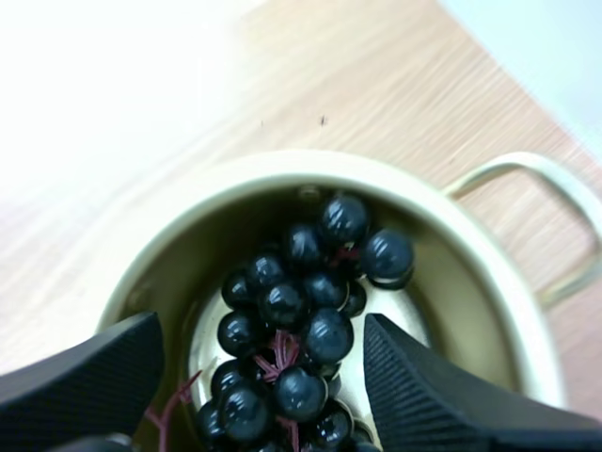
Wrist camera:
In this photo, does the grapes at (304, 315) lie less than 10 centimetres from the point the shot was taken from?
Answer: No.
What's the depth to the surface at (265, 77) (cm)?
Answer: It's roughly 22.7 centimetres from the lens.
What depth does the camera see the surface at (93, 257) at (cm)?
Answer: The surface at (93, 257) sits about 20.1 centimetres away.
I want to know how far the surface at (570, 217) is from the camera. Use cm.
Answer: Roughly 20.0 centimetres.
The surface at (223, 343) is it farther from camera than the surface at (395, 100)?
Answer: No.
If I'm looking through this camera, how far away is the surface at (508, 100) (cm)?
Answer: Its depth is about 21.9 centimetres.
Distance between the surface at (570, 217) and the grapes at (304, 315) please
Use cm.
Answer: Just about 16.4 centimetres.
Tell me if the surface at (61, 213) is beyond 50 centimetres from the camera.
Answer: No.
